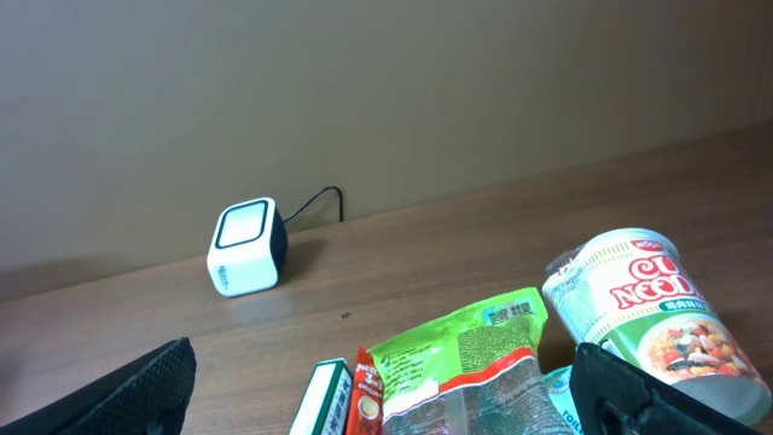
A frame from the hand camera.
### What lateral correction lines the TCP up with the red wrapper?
left 0.5 in

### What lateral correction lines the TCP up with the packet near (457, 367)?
right 2.0 in

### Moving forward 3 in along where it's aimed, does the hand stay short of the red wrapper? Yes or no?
yes

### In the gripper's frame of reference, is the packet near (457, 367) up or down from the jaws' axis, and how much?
down 5.3 in

